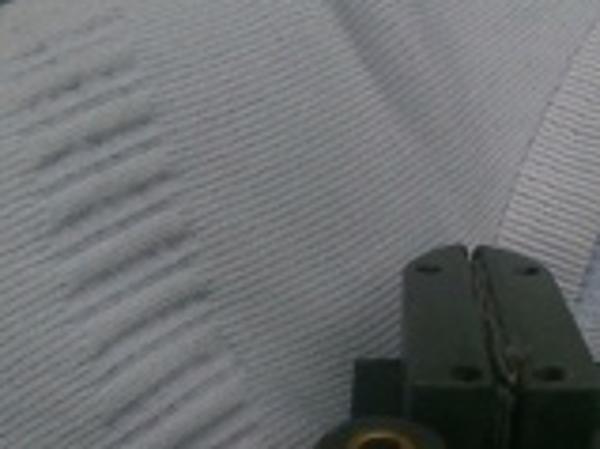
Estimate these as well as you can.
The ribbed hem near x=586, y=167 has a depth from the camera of 0.106 metres.
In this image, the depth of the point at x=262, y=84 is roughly 0.114 metres.
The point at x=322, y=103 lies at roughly 0.107 metres from the camera.
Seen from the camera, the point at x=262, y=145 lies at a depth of 0.101 metres.
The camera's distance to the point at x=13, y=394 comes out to 0.090 metres.
